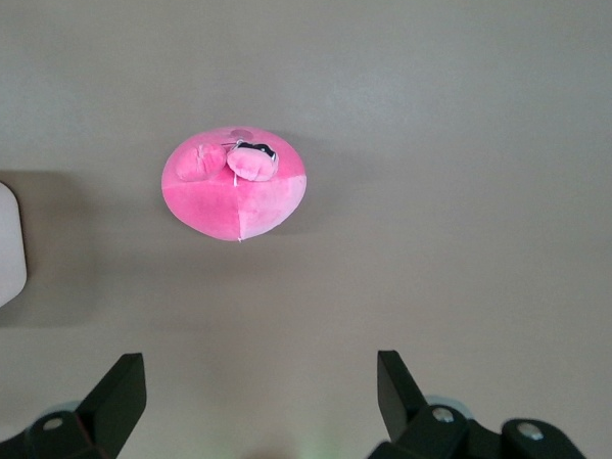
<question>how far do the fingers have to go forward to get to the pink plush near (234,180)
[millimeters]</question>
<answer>About 294 millimeters, forward only.</answer>
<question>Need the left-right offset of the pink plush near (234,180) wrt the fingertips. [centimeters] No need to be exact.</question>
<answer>5 centimeters left or so.</answer>
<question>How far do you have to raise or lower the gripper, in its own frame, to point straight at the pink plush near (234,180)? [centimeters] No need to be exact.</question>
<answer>Go 7 centimeters up.</answer>
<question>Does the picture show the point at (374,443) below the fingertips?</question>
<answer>Yes.</answer>
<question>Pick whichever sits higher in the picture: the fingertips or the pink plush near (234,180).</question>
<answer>The pink plush near (234,180) is higher in the picture.</answer>
